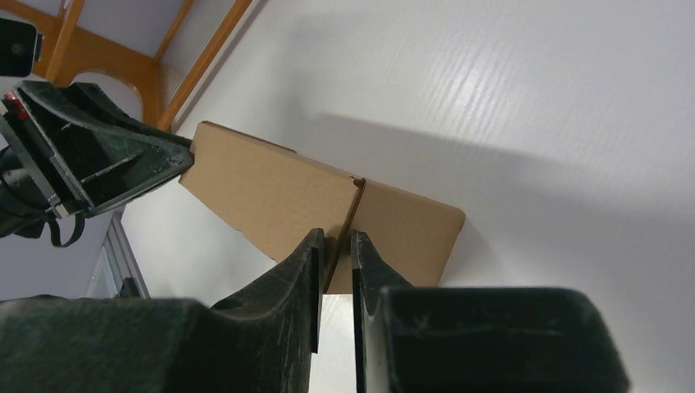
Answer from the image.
Q: At what distance from the camera does the point at (587, 49) appear? A rough figure will do. Tell me briefly.
A: About 7 inches from the camera.
Q: At what distance from the camera does the point at (156, 65) appear? A rough figure will do. Tell me briefly.
A: About 24 inches from the camera.
Q: At what distance from the camera does the point at (342, 155) appear? A rough figure will do. Tell me briefly.
A: About 11 inches from the camera.
Q: At what distance from the camera does the point at (524, 282) appear? A rough figure will do. Tell me briefly.
A: About 7 inches from the camera.
